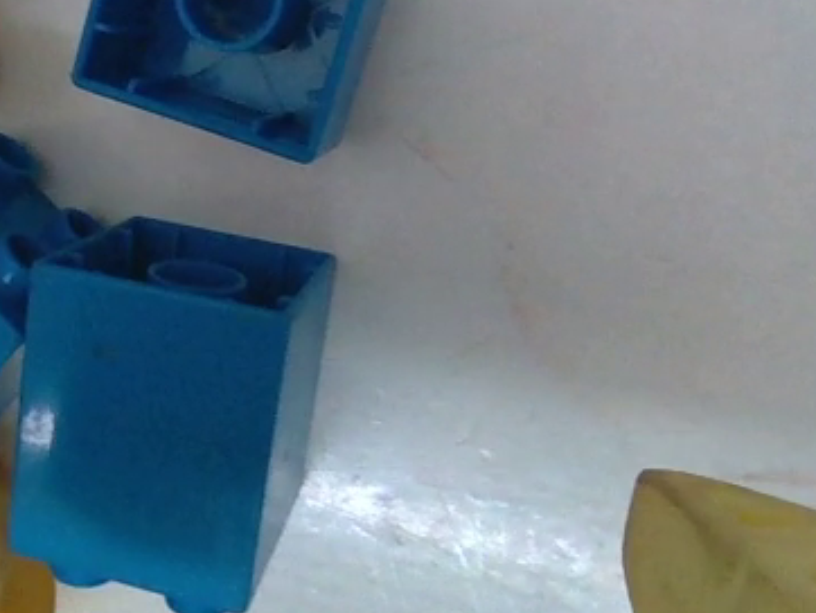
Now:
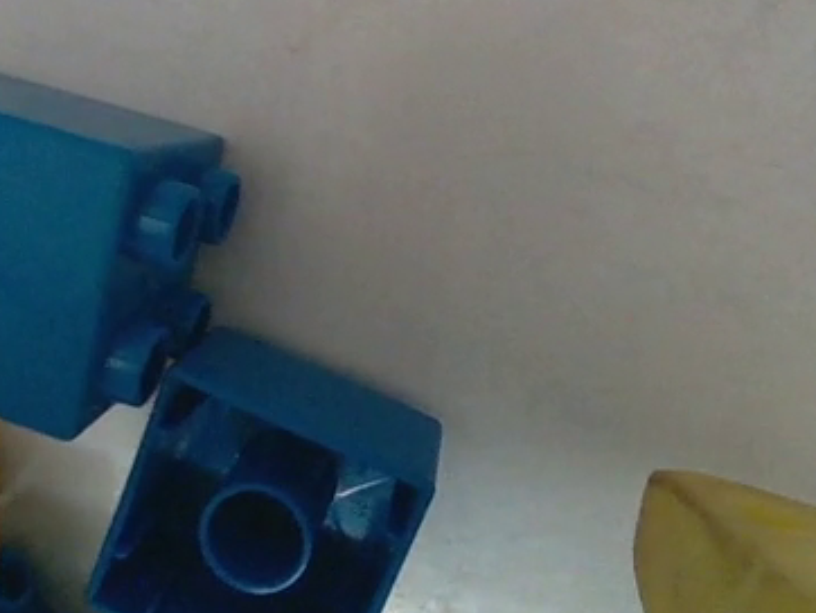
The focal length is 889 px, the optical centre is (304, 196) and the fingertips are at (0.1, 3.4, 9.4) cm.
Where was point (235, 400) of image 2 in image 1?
out of view
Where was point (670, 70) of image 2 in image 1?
out of view
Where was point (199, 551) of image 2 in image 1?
[176, 13]
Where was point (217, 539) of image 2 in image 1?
[193, 1]
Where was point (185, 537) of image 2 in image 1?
[165, 11]
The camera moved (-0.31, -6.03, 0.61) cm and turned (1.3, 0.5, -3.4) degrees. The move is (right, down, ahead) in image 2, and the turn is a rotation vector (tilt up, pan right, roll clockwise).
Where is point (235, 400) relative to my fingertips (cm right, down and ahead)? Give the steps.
Same point in image 1: out of view, so can't triangulate
Depth by eye ≈ 9.6 cm
Right of the camera = (x - centre x) · depth / focal length = (235 - 304) · 9.6 / 889 = -0.7 cm
Down from the camera = (y - centre y) · depth / focal length = (400 - 196) · 9.6 / 889 = 2.2 cm
Offset = (right, down, depth) - fingertips = (-0.7, 2.2, 9.6) - (0.1, 3.4, 9.4) = (-0.8, -1.2, 0.2) cm
Would the fingertips close on that exact spot? maybe
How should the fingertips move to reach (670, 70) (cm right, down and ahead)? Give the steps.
Same point in image 1: out of view, so can't triangulate
Depth by eye ≈ 10.5 cm
Right of the camera = (x - centre x) · depth / focal length = (670 - 304) · 10.5 / 889 = 4.3 cm
Down from the camera = (y - centre y) · depth / focal length = (70 - 196) · 10.5 / 889 = -1.5 cm
Offset = (right, down, depth) - fingertips = (4.3, -1.5, 10.5) - (0.1, 3.4, 9.4) = (4.2, -4.9, 1.1) cm
Would the fingertips close on that exact spot? no
